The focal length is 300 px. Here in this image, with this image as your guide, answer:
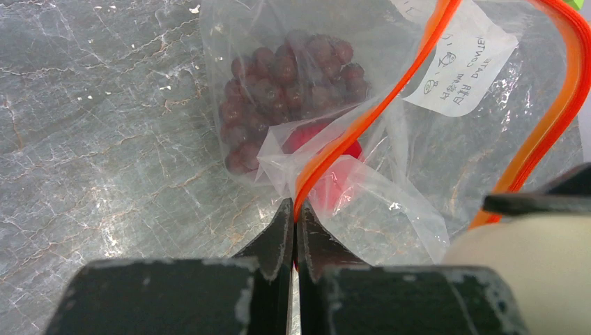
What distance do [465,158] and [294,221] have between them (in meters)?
0.384

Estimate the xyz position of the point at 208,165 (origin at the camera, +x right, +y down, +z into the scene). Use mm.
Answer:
(-86, -2, 282)

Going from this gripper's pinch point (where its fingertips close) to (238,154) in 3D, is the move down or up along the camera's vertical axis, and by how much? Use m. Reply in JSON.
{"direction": "up", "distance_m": 0.032}

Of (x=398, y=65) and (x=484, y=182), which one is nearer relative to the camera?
(x=398, y=65)

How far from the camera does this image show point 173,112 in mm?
269

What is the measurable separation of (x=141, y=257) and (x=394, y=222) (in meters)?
0.277

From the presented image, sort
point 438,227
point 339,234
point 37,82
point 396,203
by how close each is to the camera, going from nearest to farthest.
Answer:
point 37,82 → point 339,234 → point 396,203 → point 438,227

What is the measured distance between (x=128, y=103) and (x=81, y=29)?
65 mm

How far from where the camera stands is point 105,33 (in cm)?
24.6

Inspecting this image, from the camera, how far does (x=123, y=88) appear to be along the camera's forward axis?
25.2 centimetres

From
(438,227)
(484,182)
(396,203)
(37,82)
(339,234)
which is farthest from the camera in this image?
(484,182)

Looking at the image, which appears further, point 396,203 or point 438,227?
point 438,227

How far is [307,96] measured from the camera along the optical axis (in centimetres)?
30.9

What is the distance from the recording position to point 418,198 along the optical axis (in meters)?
0.385

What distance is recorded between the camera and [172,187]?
27.0cm

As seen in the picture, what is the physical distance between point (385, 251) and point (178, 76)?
11.74 inches

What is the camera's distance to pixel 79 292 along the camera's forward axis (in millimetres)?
33

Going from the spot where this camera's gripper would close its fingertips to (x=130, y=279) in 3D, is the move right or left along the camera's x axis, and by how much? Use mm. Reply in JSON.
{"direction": "left", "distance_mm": 17}

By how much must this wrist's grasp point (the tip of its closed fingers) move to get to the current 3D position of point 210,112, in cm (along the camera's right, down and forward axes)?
(-8.2, -7.0, 13.2)

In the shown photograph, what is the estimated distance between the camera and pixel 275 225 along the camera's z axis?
107mm

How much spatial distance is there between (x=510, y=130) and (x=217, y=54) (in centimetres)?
43.8

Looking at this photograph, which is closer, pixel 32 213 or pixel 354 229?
pixel 32 213

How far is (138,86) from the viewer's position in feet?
0.843

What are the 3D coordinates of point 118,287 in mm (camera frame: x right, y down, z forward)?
(-20, 13, 33)

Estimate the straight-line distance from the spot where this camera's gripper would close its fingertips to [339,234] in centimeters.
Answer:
20.4

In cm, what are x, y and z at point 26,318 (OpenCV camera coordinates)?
(-21.1, 11.6, 23.1)

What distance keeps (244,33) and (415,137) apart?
0.777ft
